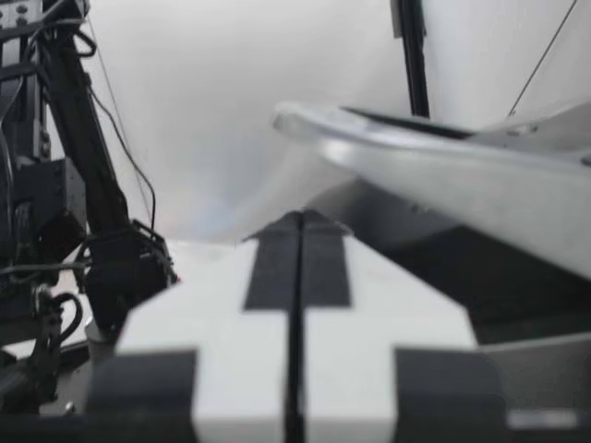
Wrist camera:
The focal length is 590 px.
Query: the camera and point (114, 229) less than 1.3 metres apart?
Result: yes
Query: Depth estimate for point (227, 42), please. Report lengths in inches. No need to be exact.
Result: Maybe 31 inches.
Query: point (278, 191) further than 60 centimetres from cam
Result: yes
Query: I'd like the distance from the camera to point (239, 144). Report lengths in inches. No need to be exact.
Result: Somewhere near 34 inches.
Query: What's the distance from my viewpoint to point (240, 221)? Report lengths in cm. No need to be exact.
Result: Around 92 centimetres.
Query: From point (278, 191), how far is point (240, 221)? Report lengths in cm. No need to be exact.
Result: It comes to 8 centimetres.
